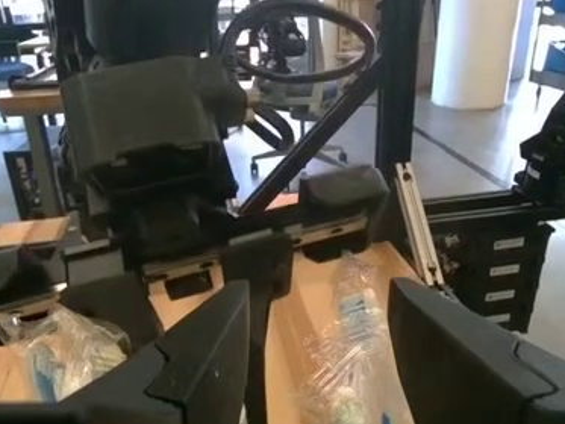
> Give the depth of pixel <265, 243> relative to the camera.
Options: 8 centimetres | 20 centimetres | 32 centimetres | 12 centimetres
20 centimetres
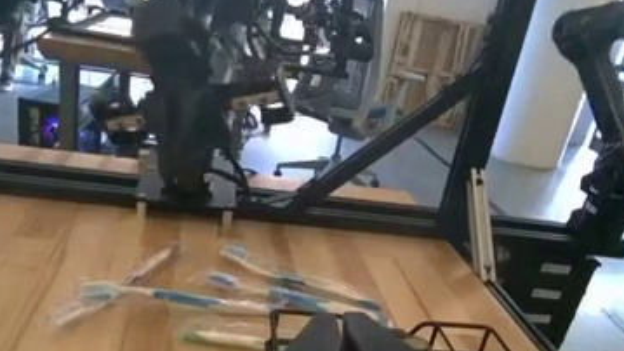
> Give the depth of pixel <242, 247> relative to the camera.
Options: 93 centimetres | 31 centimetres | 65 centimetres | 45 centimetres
65 centimetres
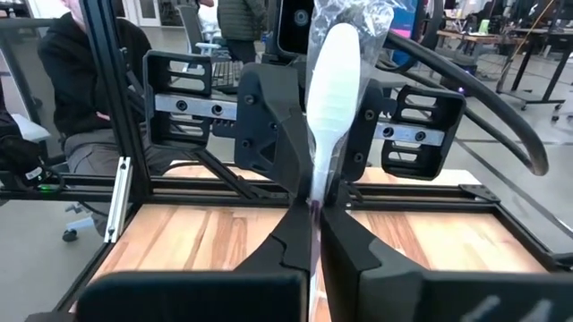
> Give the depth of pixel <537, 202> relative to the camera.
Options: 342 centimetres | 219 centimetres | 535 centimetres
219 centimetres
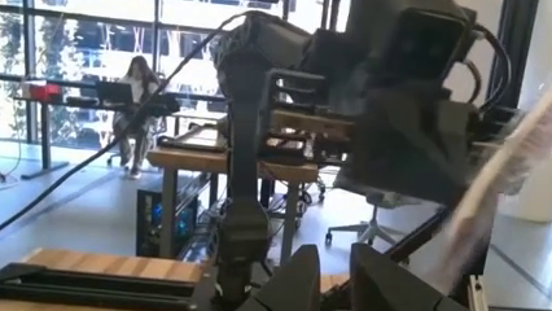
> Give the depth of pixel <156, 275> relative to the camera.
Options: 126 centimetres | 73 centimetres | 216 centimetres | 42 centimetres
73 centimetres
